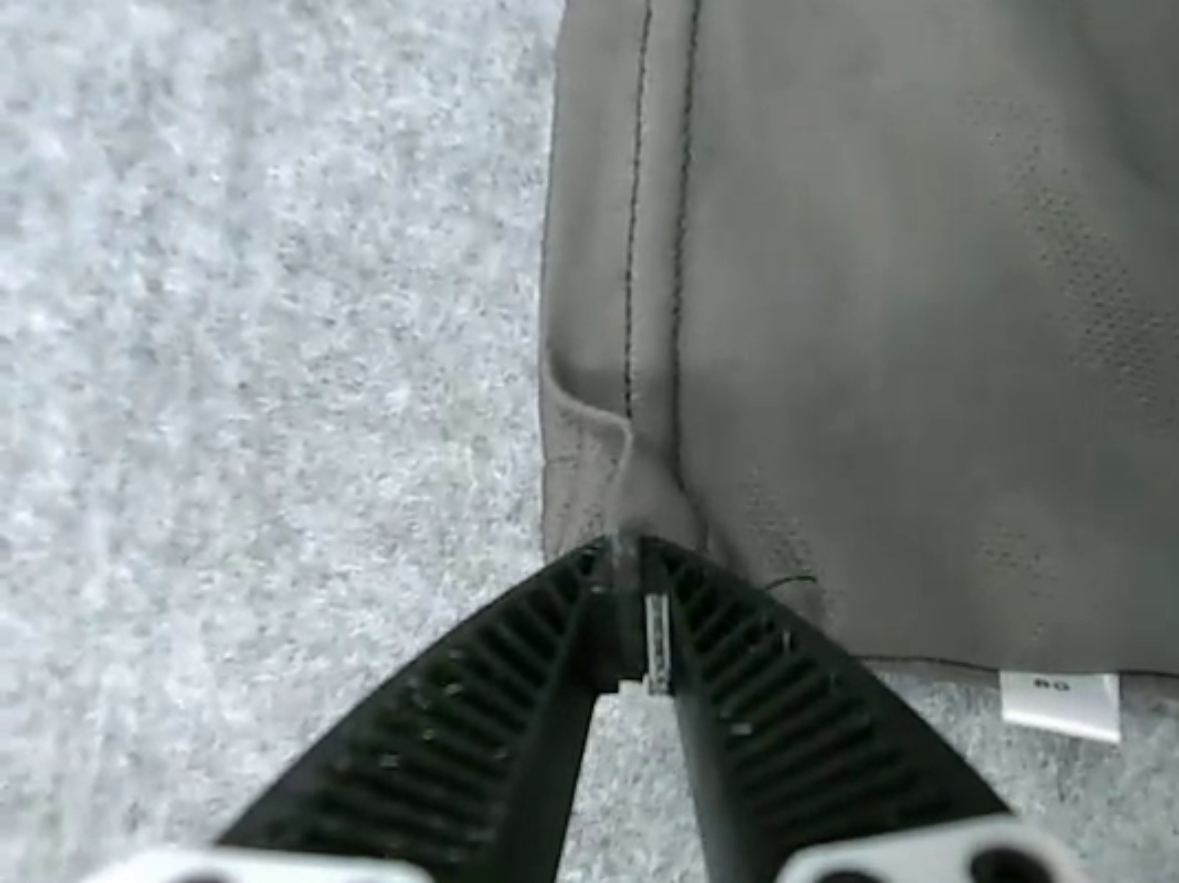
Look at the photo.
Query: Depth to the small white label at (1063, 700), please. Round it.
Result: About 15 cm
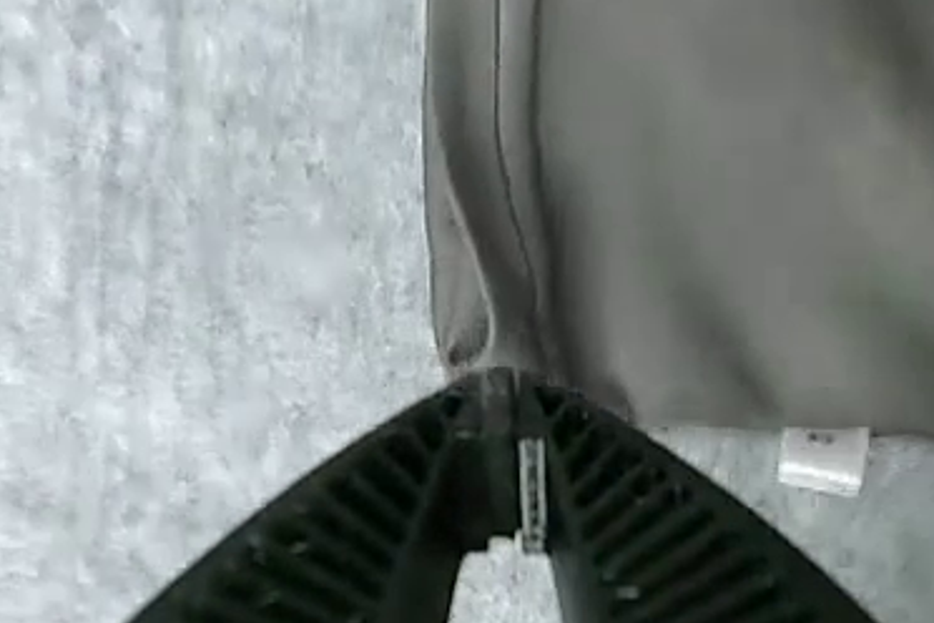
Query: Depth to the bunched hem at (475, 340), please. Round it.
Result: About 21 cm
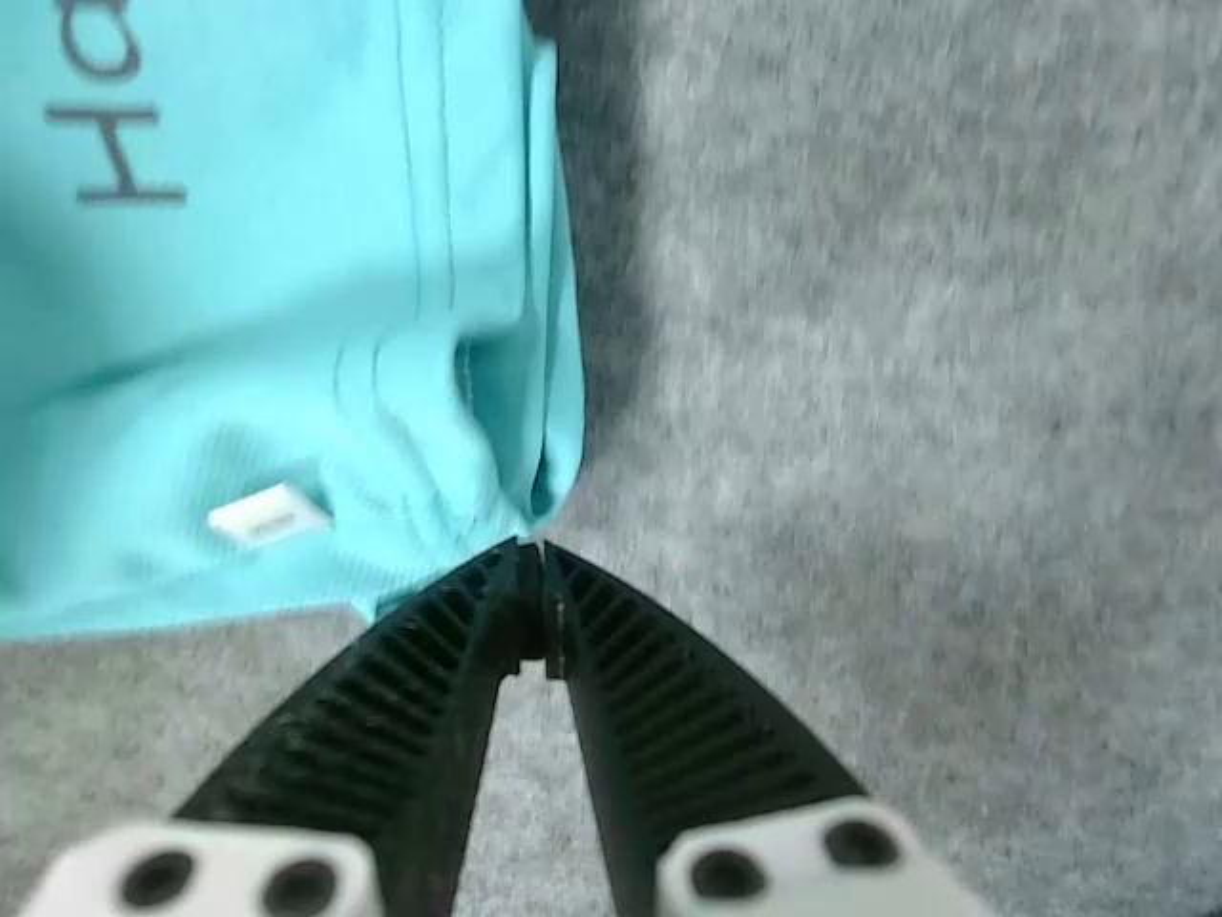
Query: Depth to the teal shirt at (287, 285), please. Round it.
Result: About 16 cm
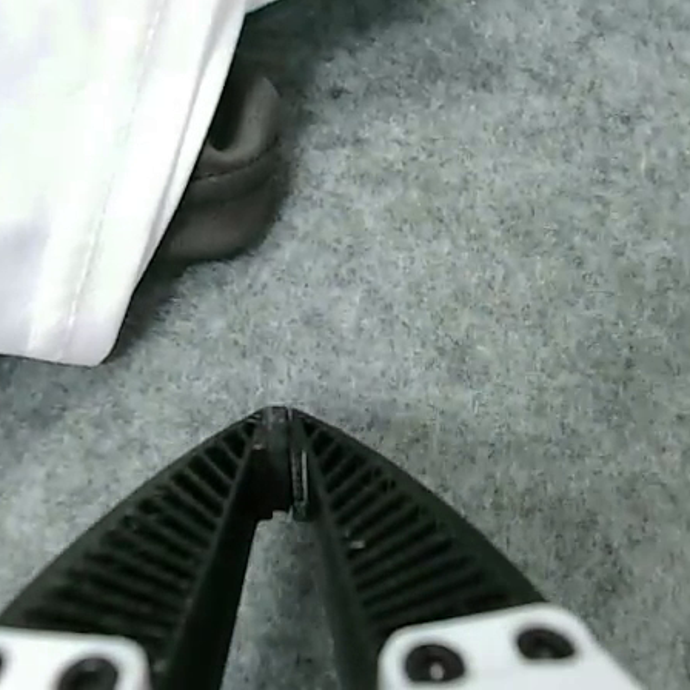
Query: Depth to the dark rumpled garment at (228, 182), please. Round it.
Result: About 15 cm
